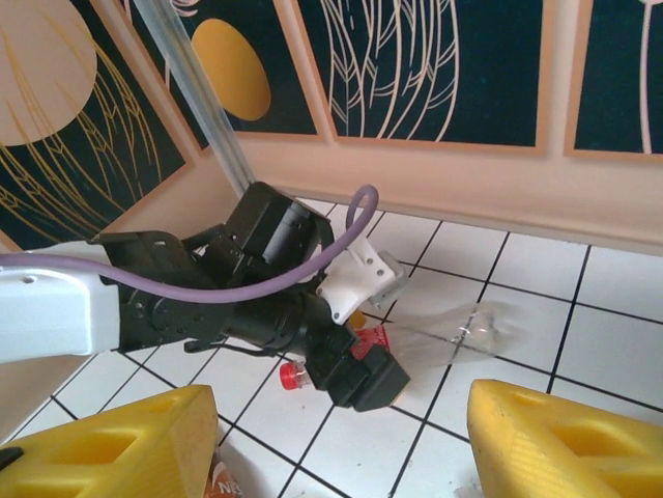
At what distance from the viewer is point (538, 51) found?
0.439 m

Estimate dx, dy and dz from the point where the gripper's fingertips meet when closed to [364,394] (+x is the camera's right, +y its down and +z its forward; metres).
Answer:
(0.027, 0.090, 0.266)

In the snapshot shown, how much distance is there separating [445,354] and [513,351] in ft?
0.238

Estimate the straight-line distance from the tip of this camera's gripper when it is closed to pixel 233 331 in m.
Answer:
0.221

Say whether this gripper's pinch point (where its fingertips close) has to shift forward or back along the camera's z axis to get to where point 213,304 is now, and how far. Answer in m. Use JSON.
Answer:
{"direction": "forward", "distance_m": 0.176}

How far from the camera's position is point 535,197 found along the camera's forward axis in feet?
1.849

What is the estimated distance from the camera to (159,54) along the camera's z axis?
70.5cm

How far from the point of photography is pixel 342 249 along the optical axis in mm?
266

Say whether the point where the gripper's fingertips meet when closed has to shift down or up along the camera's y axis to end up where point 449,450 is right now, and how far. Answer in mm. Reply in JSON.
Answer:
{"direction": "down", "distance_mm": 158}

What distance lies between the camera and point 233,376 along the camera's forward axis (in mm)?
534

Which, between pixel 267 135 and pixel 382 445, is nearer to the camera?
pixel 382 445

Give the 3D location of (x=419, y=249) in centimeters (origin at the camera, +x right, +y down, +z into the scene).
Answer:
(12.9, -0.6, 60.3)

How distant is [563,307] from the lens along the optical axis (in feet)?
1.543

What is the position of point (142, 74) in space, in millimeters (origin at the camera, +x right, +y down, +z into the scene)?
(-322, -305, 691)

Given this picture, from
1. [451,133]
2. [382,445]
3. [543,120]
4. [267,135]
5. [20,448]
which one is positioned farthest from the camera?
[267,135]

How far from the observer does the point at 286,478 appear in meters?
0.422

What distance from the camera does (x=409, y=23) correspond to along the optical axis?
49.1 centimetres

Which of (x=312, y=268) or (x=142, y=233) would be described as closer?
(x=312, y=268)

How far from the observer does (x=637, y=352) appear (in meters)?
0.412

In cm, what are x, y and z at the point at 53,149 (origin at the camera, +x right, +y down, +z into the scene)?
(-41.9, -15.6, 61.1)

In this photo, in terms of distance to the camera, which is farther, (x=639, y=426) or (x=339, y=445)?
(x=339, y=445)

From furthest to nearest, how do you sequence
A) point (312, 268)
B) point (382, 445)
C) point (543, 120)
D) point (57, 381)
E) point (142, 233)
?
point (57, 381) → point (543, 120) → point (382, 445) → point (142, 233) → point (312, 268)

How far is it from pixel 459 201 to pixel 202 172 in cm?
50.5

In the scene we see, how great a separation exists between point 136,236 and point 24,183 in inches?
17.43

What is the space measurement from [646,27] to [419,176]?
32.5 cm

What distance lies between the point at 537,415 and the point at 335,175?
2.315 feet

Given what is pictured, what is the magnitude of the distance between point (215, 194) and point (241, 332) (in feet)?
2.005
